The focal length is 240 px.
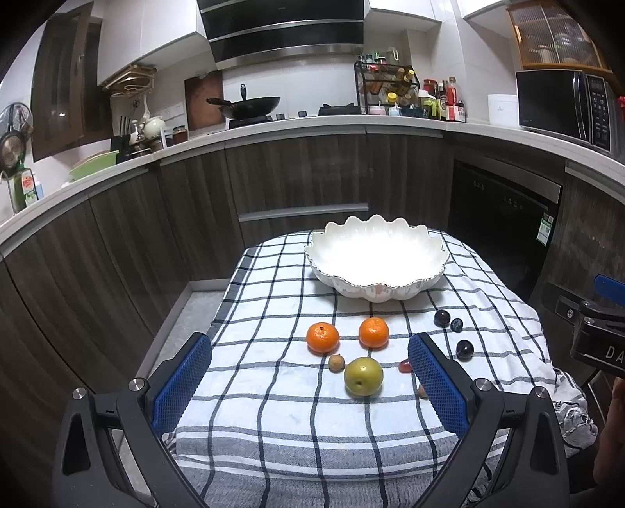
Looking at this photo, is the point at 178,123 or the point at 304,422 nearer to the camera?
the point at 304,422

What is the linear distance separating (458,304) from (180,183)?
3.730 ft

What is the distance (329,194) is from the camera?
100.2 centimetres

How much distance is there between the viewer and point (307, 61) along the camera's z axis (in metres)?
1.07

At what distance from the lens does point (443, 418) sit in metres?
0.07

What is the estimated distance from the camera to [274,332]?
371 mm

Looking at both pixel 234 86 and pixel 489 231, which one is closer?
pixel 489 231

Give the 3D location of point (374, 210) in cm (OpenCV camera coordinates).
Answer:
(29.4, -25.3, 103.5)

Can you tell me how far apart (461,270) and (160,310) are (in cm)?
116.4

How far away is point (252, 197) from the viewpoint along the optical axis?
3.304 ft

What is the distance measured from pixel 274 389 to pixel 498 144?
910mm

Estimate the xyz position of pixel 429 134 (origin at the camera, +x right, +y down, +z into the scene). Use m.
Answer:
(0.517, -0.570, 0.830)

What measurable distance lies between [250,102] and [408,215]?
0.92m

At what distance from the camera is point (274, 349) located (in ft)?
1.12

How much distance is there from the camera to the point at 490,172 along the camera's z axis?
0.61m

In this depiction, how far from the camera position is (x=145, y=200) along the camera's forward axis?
86.2cm

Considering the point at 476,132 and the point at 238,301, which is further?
the point at 476,132
